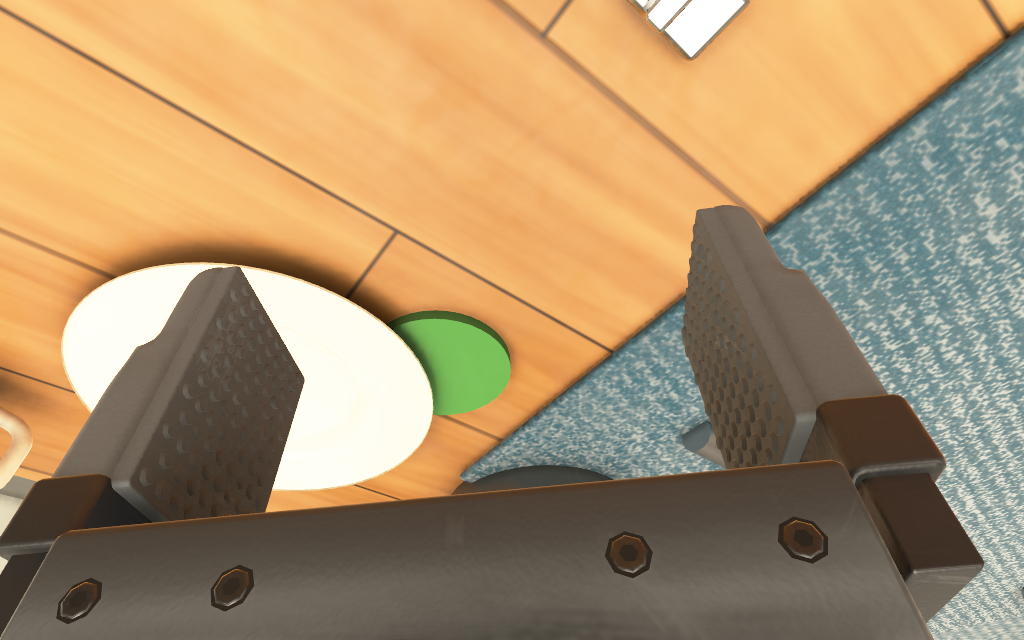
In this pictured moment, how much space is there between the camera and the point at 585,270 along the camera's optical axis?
352 millimetres

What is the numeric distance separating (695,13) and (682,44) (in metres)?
0.01

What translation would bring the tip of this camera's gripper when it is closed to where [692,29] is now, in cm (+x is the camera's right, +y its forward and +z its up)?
(8.6, 11.8, 12.2)

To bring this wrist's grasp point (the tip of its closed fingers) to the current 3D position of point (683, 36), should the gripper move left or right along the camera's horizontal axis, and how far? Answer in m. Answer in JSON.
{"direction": "right", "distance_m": 0.083}

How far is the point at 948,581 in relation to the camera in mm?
64

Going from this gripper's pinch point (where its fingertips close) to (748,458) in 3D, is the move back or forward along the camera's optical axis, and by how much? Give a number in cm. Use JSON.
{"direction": "back", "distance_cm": 3.4}

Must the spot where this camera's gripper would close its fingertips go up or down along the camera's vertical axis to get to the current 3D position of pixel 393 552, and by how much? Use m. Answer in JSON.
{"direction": "down", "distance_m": 0.029}

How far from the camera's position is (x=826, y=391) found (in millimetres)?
79

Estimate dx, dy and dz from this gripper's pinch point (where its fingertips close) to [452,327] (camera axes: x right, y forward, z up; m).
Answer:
(-0.030, 0.239, -0.009)

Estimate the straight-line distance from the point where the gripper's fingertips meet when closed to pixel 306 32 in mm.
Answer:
193

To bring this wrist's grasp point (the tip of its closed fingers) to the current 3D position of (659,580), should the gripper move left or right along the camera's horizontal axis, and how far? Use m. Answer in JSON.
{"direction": "right", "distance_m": 0.023}

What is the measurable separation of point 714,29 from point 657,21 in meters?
0.03

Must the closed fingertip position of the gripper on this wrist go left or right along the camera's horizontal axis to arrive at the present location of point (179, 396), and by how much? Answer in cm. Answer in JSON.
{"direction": "left", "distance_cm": 4.8}

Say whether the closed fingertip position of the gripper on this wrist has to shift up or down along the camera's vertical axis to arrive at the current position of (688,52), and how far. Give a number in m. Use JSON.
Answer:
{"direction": "up", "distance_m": 0.116}

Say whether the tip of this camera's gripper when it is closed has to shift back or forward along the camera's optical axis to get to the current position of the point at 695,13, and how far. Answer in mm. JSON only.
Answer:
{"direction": "forward", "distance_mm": 113}

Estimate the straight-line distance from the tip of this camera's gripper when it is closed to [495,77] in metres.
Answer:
0.18

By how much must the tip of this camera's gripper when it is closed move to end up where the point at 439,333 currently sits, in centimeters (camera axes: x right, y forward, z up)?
(-3.9, 24.3, -1.3)

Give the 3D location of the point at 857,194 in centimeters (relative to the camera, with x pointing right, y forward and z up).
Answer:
(18.7, 31.1, 6.8)

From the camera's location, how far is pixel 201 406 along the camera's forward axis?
10.2cm

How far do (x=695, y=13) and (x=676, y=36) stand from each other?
11 mm
